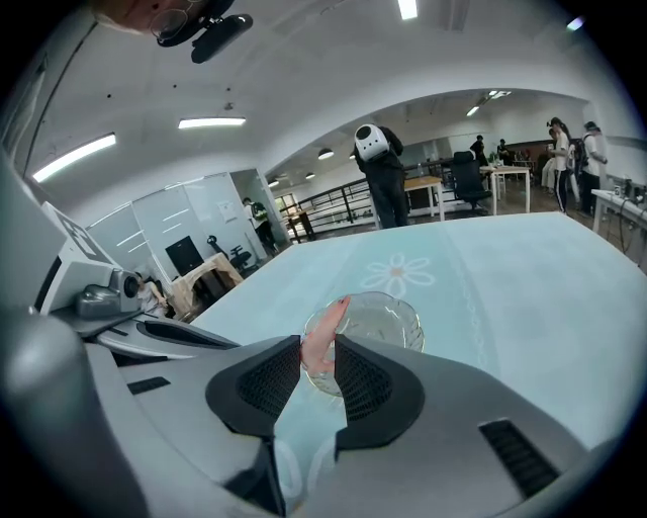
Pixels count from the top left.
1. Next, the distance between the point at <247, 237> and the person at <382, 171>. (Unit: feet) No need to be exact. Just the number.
10
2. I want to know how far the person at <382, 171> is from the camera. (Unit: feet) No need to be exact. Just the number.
5
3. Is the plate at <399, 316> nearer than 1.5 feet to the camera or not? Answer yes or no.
yes
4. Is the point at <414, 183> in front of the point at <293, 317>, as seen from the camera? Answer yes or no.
no
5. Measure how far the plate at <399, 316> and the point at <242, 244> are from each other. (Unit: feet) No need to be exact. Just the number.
11
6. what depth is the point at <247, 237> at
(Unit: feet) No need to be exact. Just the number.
11
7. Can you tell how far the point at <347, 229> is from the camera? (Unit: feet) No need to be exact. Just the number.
11
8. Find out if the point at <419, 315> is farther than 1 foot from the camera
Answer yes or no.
no
